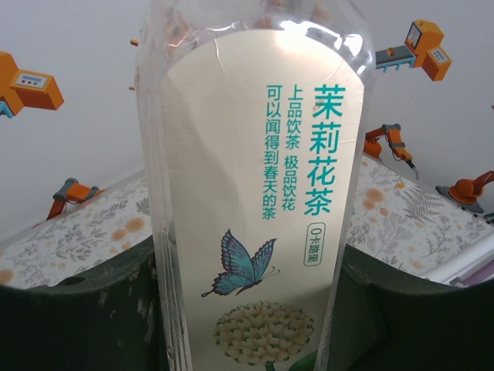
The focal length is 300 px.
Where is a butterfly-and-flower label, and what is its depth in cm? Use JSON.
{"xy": [261, 104], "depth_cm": 6.3}
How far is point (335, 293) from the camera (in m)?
0.088
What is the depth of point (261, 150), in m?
0.067
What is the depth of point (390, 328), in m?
0.063
